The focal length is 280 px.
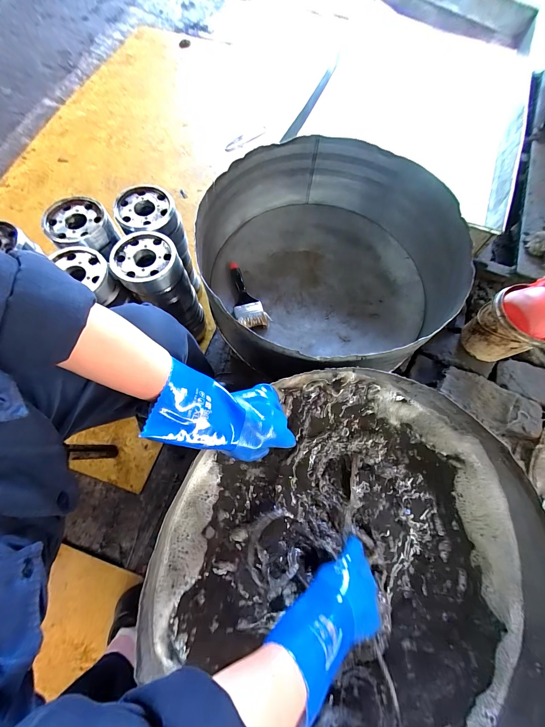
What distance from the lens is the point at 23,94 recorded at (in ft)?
3.821

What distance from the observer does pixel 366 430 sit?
1.652 feet

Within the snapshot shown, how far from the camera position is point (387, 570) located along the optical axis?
435 millimetres

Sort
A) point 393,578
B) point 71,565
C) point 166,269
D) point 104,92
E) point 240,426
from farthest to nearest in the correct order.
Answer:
point 104,92
point 71,565
point 166,269
point 393,578
point 240,426

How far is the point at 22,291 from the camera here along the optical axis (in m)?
0.217

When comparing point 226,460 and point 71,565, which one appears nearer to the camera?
point 226,460

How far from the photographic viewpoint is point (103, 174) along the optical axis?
1.063 m

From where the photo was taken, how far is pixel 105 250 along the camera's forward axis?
63.9 centimetres

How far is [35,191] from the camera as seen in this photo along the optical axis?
3.341 feet

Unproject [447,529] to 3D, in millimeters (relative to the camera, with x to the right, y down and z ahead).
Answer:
(292, 277, 467)

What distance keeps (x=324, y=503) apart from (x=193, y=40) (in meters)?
1.892

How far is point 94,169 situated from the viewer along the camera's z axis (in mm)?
1068

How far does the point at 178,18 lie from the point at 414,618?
7.151 feet

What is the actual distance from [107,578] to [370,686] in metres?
0.596

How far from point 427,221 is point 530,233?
498 mm

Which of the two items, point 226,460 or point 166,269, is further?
point 166,269

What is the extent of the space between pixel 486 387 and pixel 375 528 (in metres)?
0.564

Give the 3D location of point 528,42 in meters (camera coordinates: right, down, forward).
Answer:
(1.145, -1.431, 1.251)

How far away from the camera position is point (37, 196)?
100.4cm

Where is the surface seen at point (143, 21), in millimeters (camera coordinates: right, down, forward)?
(-567, -1498, 1228)

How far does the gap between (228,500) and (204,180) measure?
1.090 metres

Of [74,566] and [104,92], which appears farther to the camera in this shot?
[104,92]

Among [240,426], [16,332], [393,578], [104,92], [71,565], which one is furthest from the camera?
[104,92]
